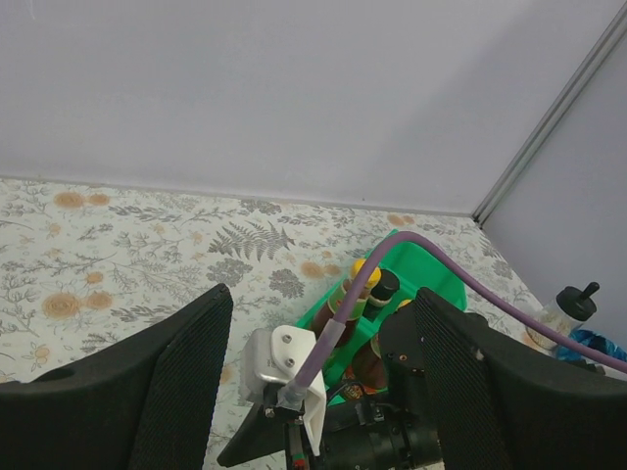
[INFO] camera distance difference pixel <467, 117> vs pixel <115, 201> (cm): 17.7
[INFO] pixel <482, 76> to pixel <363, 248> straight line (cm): 40.0
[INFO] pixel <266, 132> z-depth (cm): 74.3
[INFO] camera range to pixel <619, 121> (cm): 80.3
